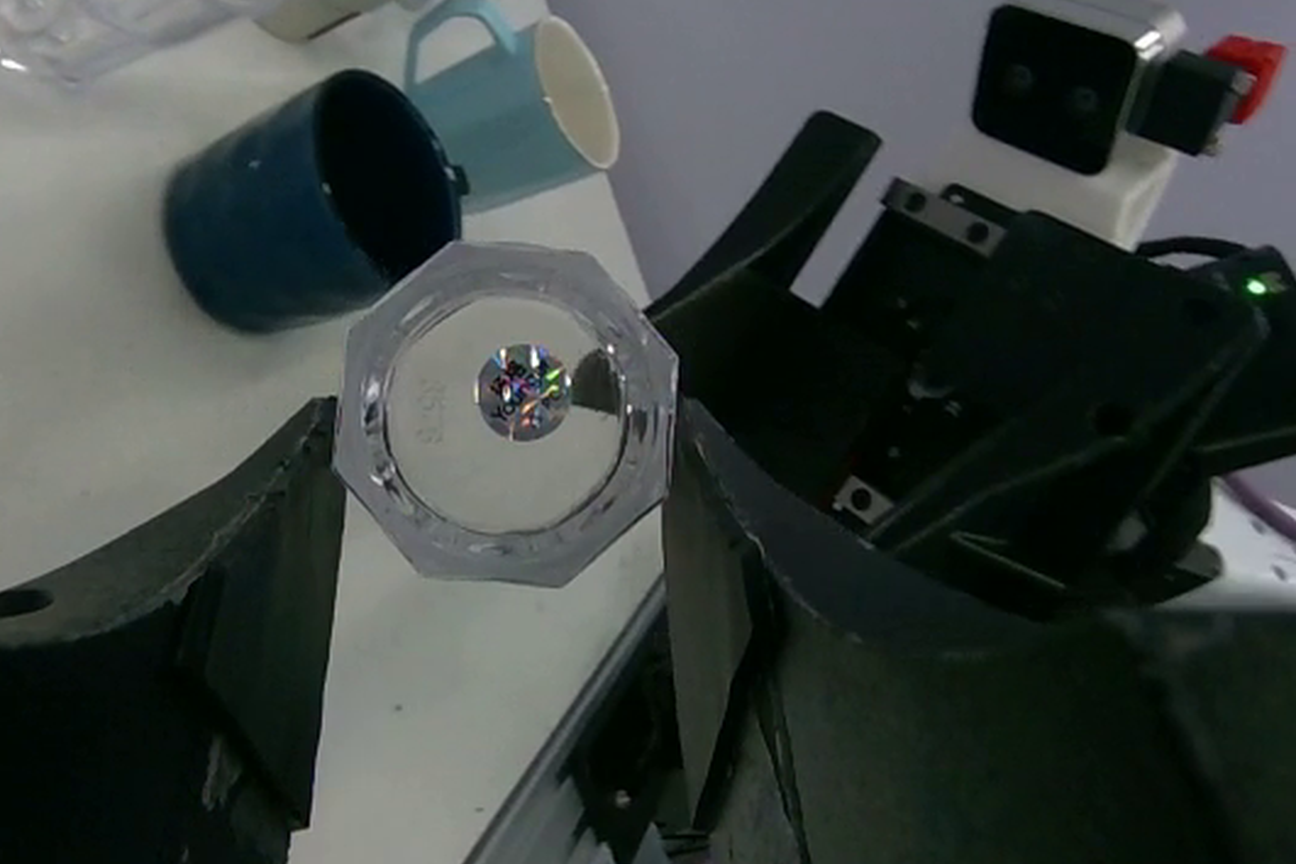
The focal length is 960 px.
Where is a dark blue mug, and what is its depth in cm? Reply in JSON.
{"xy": [325, 201], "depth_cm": 32.7}
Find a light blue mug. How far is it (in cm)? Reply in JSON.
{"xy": [521, 115], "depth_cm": 45.7}
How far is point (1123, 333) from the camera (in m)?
0.22
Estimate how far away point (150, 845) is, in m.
0.08
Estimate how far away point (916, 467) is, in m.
0.25
